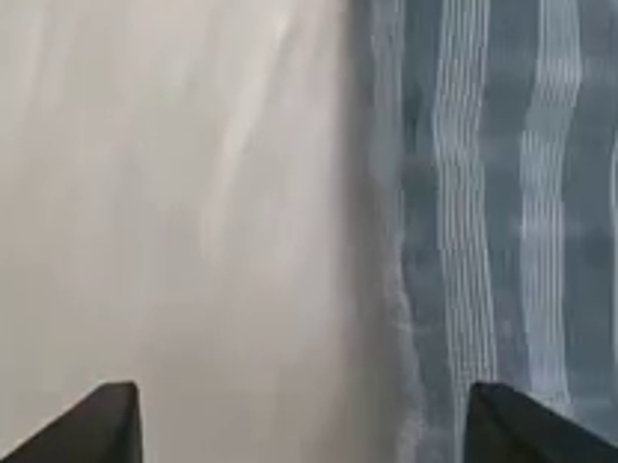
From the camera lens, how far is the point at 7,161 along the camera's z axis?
0.18m

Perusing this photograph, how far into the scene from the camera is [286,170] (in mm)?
184

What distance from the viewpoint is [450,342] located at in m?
0.18

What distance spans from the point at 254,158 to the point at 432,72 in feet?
0.12

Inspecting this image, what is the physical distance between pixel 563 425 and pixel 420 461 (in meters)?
0.09

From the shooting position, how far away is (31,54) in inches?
7.05

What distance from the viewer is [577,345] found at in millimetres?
188

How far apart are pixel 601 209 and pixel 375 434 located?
0.06 metres

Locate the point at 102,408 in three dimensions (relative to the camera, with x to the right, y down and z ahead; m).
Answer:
(-0.021, 0.018, 0.094)

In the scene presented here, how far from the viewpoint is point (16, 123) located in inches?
7.00

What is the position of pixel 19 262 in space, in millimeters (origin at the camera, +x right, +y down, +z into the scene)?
(-54, 6, 175)

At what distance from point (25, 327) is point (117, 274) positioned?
0.02 m

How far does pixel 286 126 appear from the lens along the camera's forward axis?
0.18m

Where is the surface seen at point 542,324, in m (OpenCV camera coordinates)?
(0.044, 0.018, 0.187)

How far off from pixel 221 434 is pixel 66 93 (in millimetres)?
71

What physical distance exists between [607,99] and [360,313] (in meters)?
0.06

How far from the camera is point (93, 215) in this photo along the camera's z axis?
7.01 inches

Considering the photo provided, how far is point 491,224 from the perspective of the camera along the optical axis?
0.19 meters
